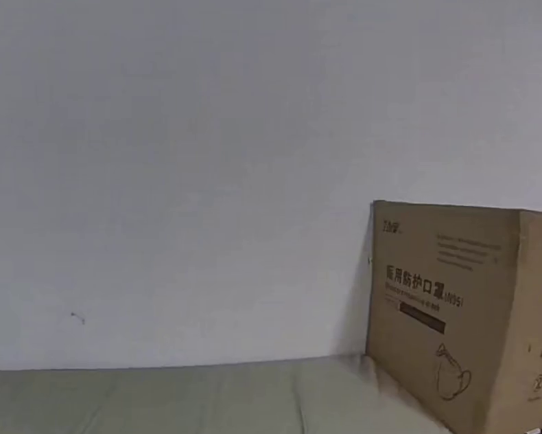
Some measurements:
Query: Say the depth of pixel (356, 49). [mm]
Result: 1202 millimetres, roughly.
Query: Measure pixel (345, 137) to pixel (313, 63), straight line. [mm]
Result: I'd say 246 millimetres.
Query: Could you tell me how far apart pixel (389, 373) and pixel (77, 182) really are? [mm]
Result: Close to 1059 millimetres.
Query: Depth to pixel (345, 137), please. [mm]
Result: Maybe 1205 millimetres.
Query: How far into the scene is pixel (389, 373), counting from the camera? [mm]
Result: 1065 millimetres.
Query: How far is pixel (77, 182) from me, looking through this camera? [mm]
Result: 1007 millimetres or so.
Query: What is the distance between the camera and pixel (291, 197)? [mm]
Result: 1170 millimetres or so.
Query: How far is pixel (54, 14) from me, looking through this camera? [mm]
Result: It's 968 millimetres away.
